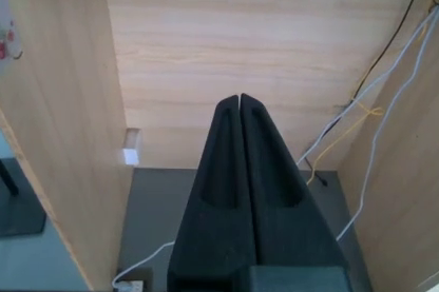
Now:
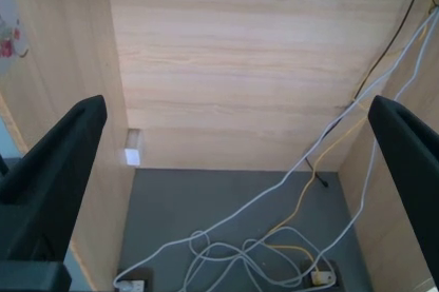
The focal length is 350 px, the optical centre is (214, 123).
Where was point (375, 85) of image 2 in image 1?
[374, 84]
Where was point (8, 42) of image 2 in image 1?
[2, 44]
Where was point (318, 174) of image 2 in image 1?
[317, 173]
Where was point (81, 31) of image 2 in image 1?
[78, 31]
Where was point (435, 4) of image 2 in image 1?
[435, 3]
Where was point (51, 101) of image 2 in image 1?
[47, 103]
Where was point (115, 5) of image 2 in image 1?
[112, 5]
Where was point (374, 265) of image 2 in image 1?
[373, 264]
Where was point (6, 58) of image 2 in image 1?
[0, 60]
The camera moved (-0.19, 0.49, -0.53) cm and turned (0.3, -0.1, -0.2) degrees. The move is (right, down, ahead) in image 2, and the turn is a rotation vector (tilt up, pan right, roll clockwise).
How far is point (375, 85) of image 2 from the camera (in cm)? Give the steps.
Same point in image 1: (374, 84)
Lens distortion: small
Without the rotation = (374, 84) rotated by (-0.3, 0.1, 0.2) degrees = (375, 86)
Parallax in y = 86 - 85 = 1 px, too small to triangulate
Depth by eye ~ 97.7 cm
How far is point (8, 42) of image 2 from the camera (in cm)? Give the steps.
Same point in image 1: (2, 44)
Lens distortion: small
Without the rotation = (2, 44) rotated by (-0.3, 0.1, 0.2) degrees = (3, 45)
Parallax in x = 3 - 8 = -5 px, too small to triangulate
Depth by eye ~ 36.8 cm
